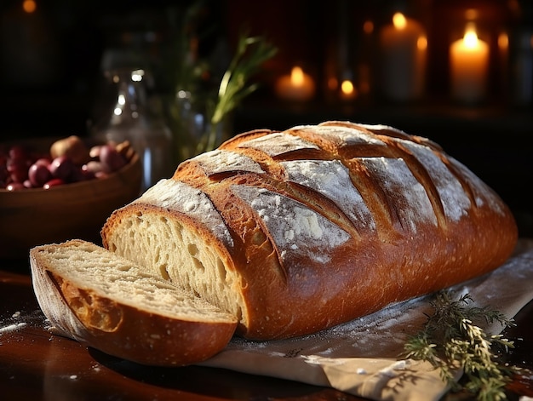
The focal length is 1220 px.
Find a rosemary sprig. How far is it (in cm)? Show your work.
Location: (236, 83)
Edges: (199, 152), (260, 37)
Apparent size = √((260 - 199)² + (152 - 37)²) = 130 px
Actual size ≈ 11.8 cm
Distance from the camera = focal length · actual size / apparent size = 1220 · 11.8 / 130 = 110.7 cm
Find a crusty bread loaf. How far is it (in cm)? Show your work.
Location: (316, 224)
Edges: (105, 237), (510, 217)
Apparent size = √((510 - 105)² + (237 - 217)²) = 405 px
Actual size ≈ 26.1 cm
Distance from the camera = focal length · actual size / apparent size = 1220 · 26.1 / 405 = 78.6 cm
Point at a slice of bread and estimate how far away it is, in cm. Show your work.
Location: (125, 307)
Edges: (31, 268), (224, 346)
Apparent size = √((224 - 31)² + (346 - 268)²) = 208 px
Actual size ≈ 12.2 cm
Distance from the camera = focal length · actual size / apparent size = 1220 · 12.2 / 208 = 71.6 cm
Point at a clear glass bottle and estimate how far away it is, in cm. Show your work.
Location: (137, 125)
Edges: (114, 70), (160, 178)
Apparent size = √((160 - 114)² + (178 - 70)²) = 117 px
Actual size ≈ 9.9 cm
Distance from the camera = focal length · actual size / apparent size = 1220 · 9.9 / 117 = 103.2 cm
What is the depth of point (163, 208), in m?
0.768
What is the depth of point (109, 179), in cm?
90.9
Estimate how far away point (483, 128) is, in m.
1.437
